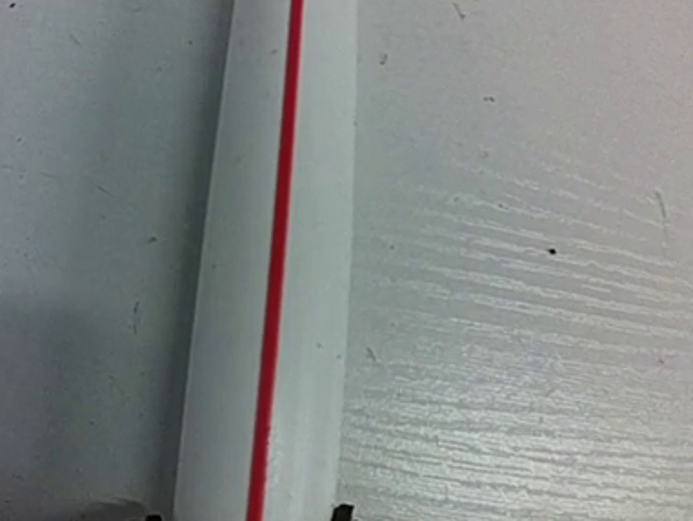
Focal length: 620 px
Straight-line distance, pixel (581, 228) to pixel (82, 339), in cm? Round it. Leave out the unit.

10

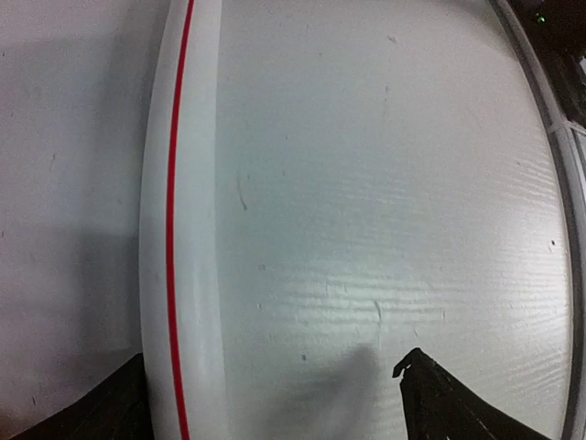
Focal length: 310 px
Straight-line distance, pixel (119, 134) to pixel (462, 298), in cm? Round it. Leave out the unit.

17

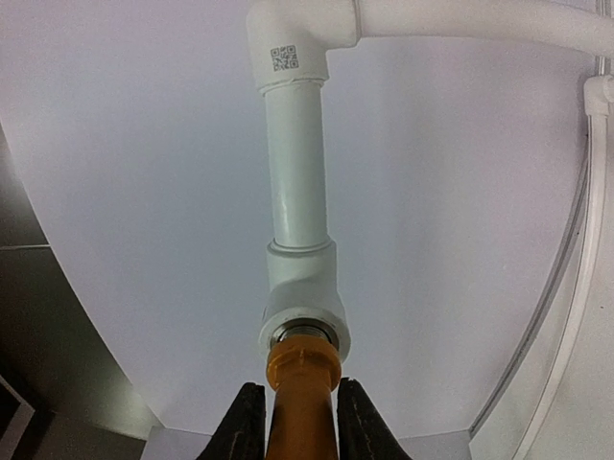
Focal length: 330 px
Straight-line distance, pixel (246, 396) to pixel (475, 364), in cm? Round it. Leave out the unit.

69

